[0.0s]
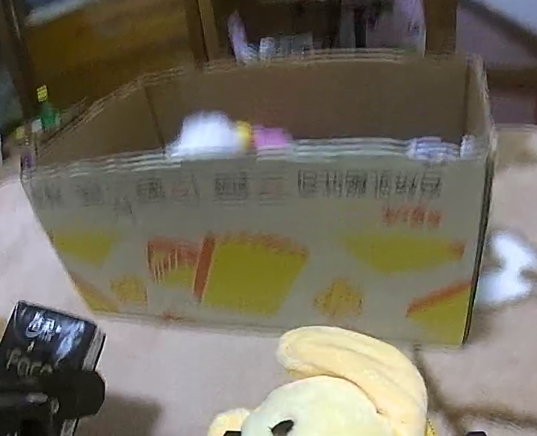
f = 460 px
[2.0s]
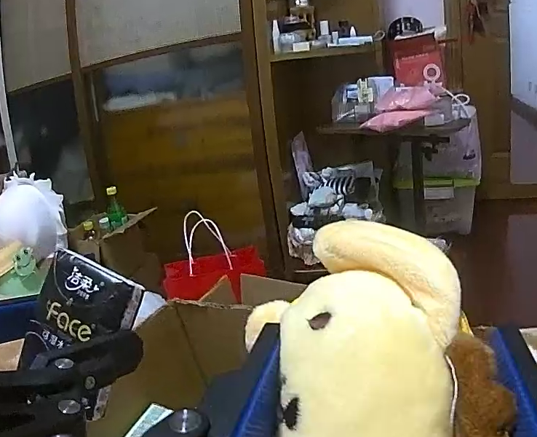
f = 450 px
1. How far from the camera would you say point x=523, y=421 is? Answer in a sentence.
Looking through the camera, point x=523, y=421 is about 7.5 cm away.
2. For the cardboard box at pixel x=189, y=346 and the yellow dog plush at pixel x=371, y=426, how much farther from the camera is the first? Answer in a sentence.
Relative to the camera, the cardboard box at pixel x=189, y=346 is deeper than the yellow dog plush at pixel x=371, y=426 by 25.4 cm.
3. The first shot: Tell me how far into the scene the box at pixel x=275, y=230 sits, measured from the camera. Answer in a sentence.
The z-distance from the camera to the box at pixel x=275, y=230 is 20.2 cm.
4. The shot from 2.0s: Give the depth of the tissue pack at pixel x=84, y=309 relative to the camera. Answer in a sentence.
Looking through the camera, the tissue pack at pixel x=84, y=309 is about 17.9 cm away.
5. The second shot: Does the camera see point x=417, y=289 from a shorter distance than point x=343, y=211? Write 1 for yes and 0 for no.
1
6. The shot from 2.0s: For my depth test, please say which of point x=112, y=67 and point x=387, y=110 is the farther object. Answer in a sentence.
Checking point x=112, y=67 against point x=387, y=110, the farther from the camera turns out to be point x=112, y=67.
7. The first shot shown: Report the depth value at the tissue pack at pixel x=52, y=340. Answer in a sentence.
The tissue pack at pixel x=52, y=340 has a depth from the camera of 17.4 cm.
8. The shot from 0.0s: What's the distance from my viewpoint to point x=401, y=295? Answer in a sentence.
Point x=401, y=295 appears at a camera distance of 20.3 cm.
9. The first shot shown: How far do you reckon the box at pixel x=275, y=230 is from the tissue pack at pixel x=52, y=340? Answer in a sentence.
The 3D distance between the box at pixel x=275, y=230 and the tissue pack at pixel x=52, y=340 comes to 10.7 cm.
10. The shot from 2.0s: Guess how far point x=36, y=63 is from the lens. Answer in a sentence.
The depth of point x=36, y=63 is 151.7 cm.
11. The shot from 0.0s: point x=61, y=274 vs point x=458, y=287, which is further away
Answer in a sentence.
As for point x=61, y=274 and point x=458, y=287, the farther away is point x=61, y=274.
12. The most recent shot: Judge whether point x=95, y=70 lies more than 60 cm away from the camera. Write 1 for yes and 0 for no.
1
